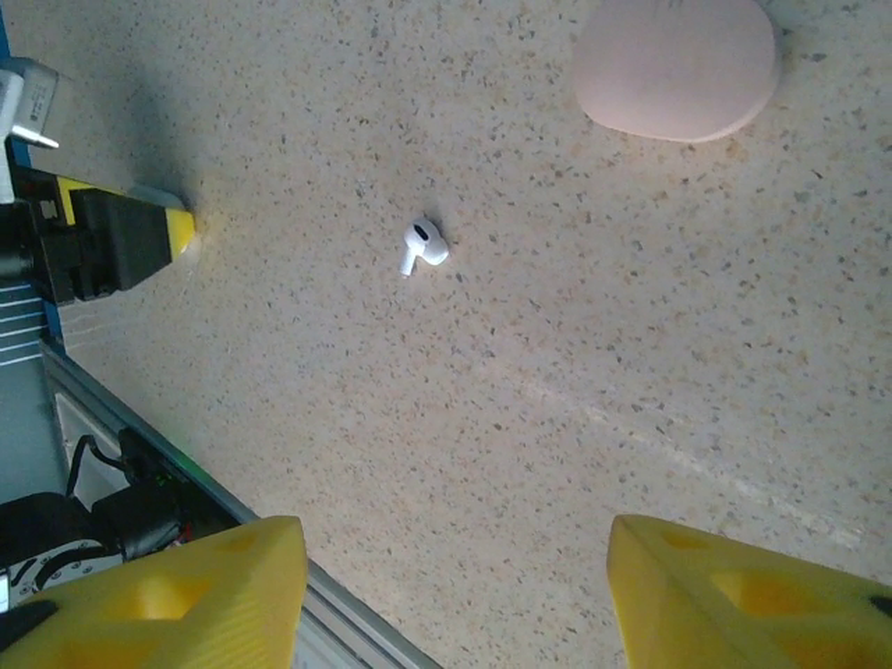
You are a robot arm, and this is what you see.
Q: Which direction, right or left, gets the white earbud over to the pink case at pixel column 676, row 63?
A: right
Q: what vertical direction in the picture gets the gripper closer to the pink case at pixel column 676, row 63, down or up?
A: up
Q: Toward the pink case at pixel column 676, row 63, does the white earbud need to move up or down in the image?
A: up
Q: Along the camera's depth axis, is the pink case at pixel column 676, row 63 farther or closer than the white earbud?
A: closer
